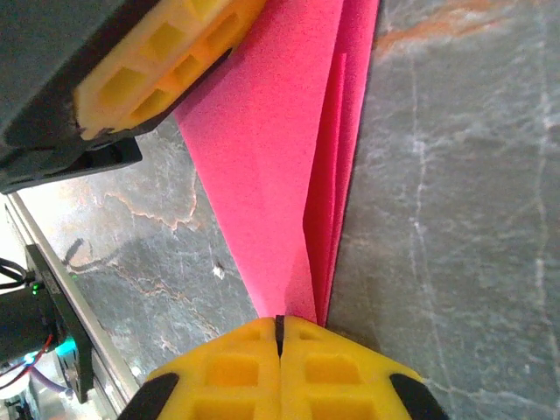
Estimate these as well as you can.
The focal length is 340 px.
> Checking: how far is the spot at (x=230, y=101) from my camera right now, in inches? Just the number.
3.8
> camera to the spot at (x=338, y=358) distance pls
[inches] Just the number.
2.8
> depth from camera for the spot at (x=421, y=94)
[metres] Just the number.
0.061
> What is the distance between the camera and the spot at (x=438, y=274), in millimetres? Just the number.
64
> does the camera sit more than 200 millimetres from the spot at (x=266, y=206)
Nope
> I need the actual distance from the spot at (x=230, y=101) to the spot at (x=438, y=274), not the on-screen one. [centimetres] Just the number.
6.9
